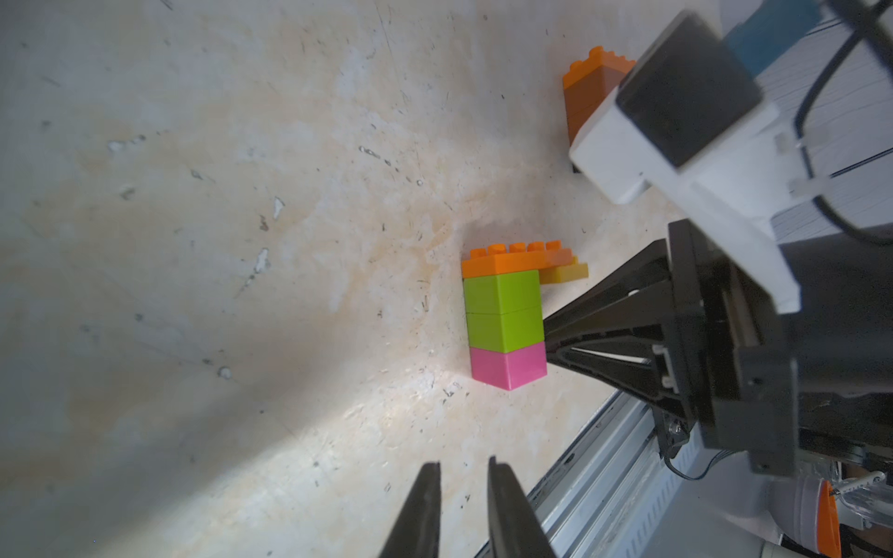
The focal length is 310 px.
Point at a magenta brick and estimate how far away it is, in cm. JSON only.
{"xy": [507, 365], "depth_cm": 16.2}
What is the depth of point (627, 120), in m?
0.10
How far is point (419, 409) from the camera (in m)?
0.17
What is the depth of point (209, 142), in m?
0.11
